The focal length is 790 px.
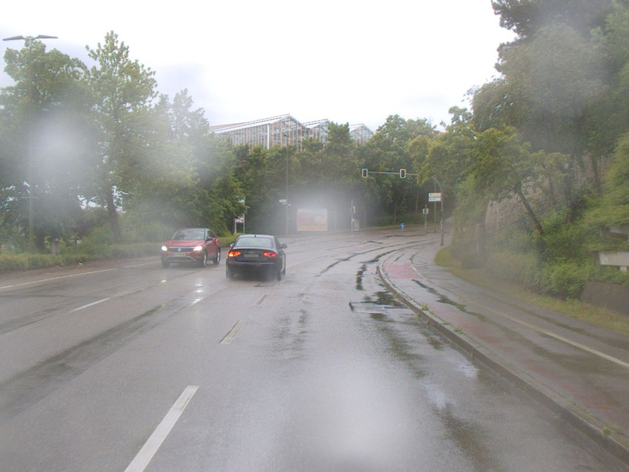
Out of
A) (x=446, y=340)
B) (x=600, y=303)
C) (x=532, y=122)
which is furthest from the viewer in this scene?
(x=532, y=122)

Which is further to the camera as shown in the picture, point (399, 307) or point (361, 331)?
point (399, 307)

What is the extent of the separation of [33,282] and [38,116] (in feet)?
35.6

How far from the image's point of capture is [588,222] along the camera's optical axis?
17.9 m

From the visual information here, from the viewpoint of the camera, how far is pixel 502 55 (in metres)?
25.9

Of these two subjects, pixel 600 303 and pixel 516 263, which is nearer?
pixel 600 303

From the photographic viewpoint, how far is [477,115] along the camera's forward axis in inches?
974

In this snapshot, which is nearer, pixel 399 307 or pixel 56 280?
pixel 399 307

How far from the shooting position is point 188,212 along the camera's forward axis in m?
48.3

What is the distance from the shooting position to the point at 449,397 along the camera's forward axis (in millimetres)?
7362

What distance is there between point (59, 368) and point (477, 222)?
95.4 feet

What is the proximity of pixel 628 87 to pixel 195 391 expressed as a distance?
19.6 m

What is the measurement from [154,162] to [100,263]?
24.6 feet

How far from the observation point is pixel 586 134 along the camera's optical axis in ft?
95.2

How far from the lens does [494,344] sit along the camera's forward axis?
10.5 m

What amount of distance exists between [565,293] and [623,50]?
12.4 m

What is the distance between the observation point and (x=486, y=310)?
14.8 m

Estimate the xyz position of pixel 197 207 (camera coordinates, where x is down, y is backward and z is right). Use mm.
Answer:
(-1722, -50361, -7463)

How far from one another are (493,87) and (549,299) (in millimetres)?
9392

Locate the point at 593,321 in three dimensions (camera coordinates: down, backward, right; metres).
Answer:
(1.38, -13.35, 4.72)

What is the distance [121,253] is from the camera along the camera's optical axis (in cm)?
3597

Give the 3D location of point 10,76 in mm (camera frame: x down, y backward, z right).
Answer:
(-6215, -32200, -12405)

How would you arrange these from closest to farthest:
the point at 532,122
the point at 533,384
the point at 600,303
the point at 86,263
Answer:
1. the point at 533,384
2. the point at 600,303
3. the point at 532,122
4. the point at 86,263
